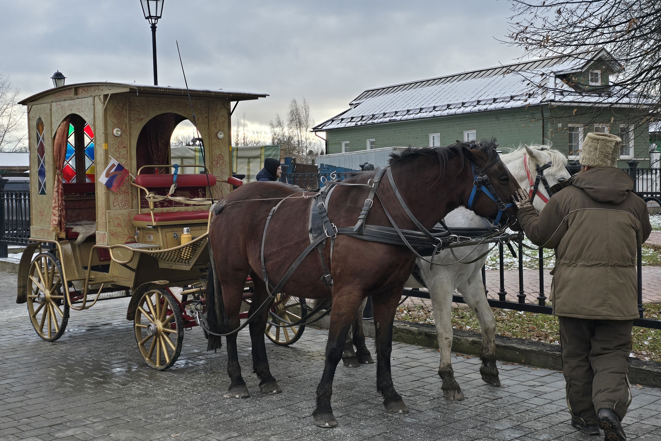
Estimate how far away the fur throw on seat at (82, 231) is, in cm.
690.2
